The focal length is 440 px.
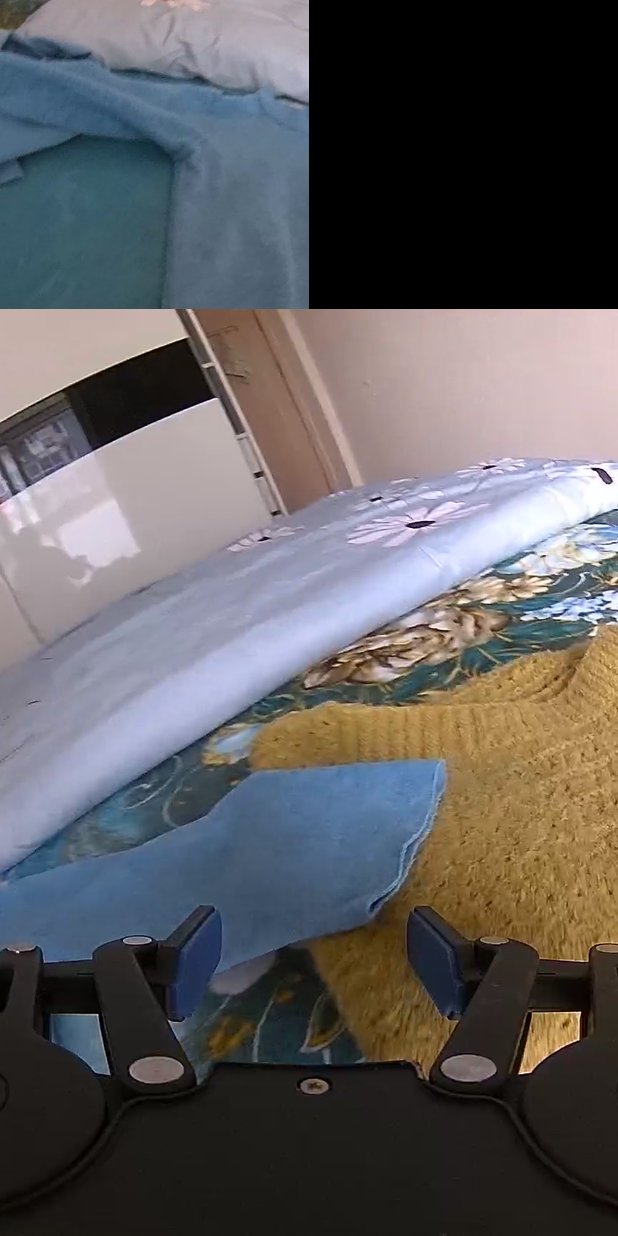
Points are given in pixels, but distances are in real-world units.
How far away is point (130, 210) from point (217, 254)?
0.243 ft

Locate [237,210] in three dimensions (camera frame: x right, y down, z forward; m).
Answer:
(0.065, 0.044, 0.338)

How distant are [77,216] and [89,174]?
5.3 centimetres

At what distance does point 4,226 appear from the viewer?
11.39 inches

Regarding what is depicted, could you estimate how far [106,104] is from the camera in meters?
0.356

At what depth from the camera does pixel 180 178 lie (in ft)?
1.166

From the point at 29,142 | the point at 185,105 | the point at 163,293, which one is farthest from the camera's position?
the point at 185,105

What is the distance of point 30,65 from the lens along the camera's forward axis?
32.4 centimetres

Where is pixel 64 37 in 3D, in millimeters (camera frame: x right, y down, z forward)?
(-115, -148, 529)

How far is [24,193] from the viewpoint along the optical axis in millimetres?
322

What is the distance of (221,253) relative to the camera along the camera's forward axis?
0.968 feet

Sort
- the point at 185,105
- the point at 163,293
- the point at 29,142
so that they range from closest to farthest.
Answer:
the point at 163,293
the point at 29,142
the point at 185,105

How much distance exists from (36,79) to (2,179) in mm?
81

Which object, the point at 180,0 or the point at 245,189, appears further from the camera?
the point at 180,0

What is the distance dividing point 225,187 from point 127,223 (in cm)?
9.3

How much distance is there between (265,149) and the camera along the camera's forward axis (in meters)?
0.430

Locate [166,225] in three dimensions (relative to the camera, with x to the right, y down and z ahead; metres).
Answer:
(0.008, 0.052, 0.314)

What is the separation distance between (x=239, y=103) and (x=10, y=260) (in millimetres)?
317

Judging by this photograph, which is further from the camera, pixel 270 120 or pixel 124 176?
pixel 270 120

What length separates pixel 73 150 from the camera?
14.93 inches

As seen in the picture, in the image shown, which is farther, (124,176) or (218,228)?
(124,176)

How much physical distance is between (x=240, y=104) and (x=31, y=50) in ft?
0.772

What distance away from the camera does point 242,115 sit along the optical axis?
1.596 ft
